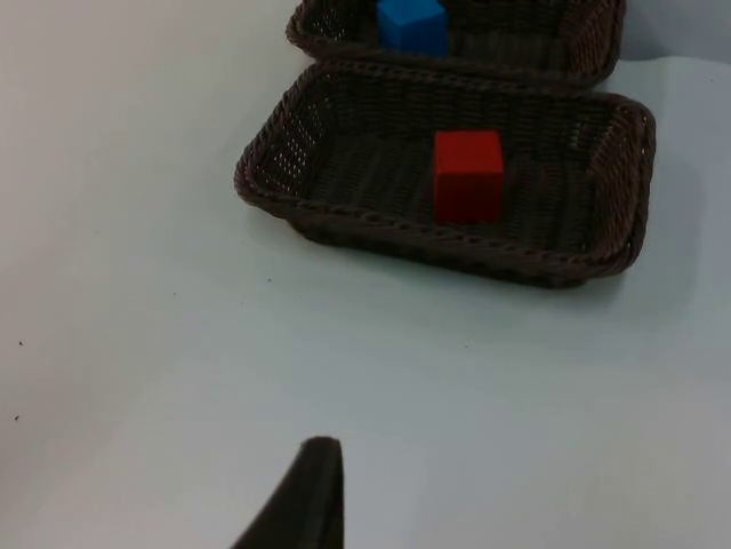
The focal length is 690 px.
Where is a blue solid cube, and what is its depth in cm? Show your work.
Pixel: (412, 25)
Opposite edges: (379, 28), (447, 28)
Size in the image = 447 - 379 = 68 px
Real size ≈ 6.3 cm
Depth = focal length × real size / size in the image = 690 × 6.3 / 68 = 63.9 cm
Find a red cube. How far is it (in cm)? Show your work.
Pixel: (468, 157)
Opposite edges: (468, 130), (468, 222)
Size in the image = 222 - 130 = 92 px
Real size ≈ 6.9 cm
Depth = focal length × real size / size in the image = 690 × 6.9 / 92 = 51.8 cm
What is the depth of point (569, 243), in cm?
52.0
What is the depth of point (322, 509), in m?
0.09
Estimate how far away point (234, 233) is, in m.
0.57
